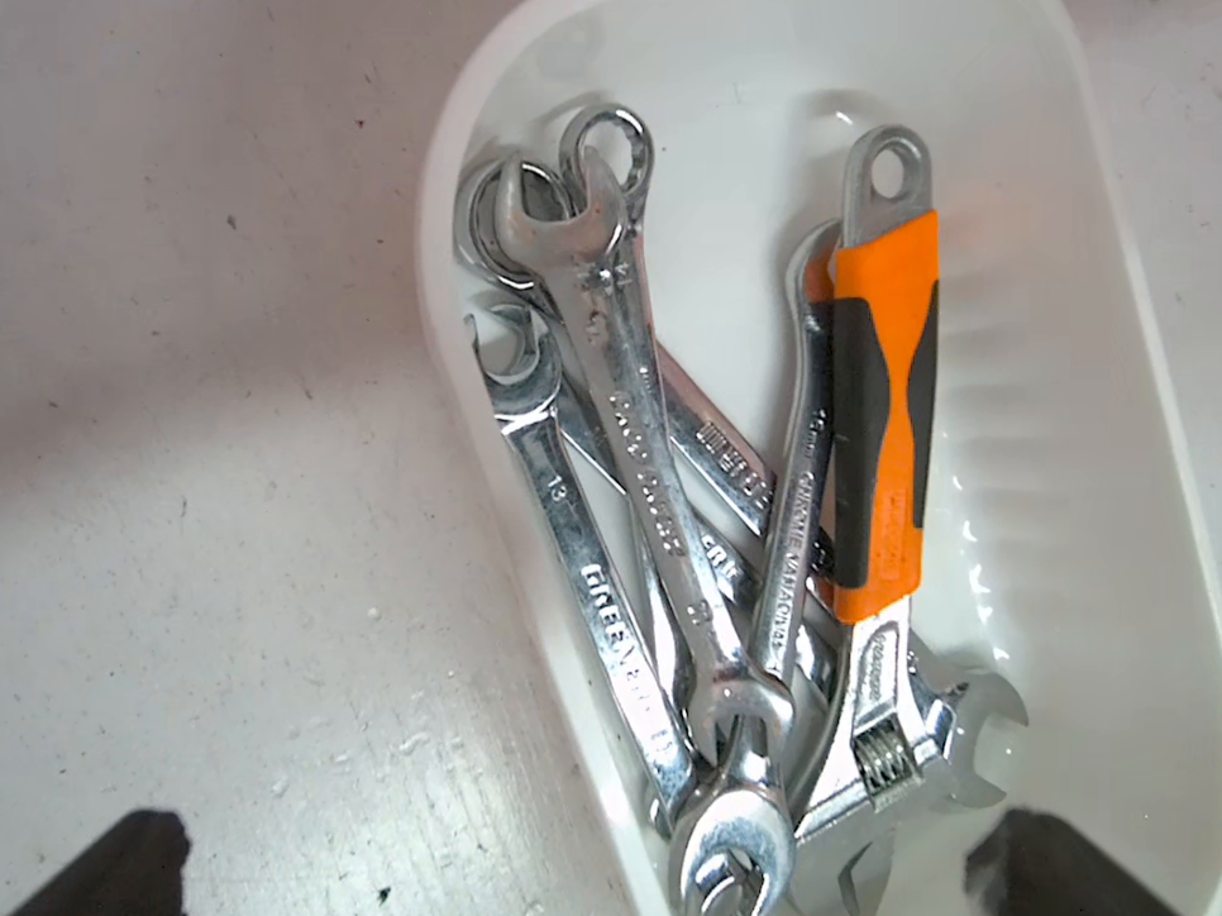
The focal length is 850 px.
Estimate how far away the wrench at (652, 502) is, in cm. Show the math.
Actual span ≈ 15.2 cm
Edge pixels: (561, 143), (717, 756)
Span in pixels = √((717 - 561)² + (756 - 143)²) = 633 px
Depth = focal length · actual span / span in pixels = 850 · 15.2 / 633 = 20.4 cm
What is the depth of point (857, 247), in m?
0.228
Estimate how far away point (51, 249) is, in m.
0.173
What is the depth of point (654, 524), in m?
0.212
